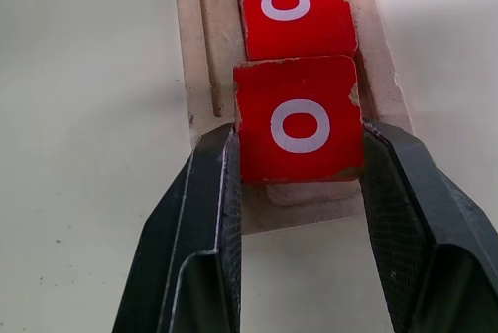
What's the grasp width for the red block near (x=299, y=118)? My estimate is 30 mm.
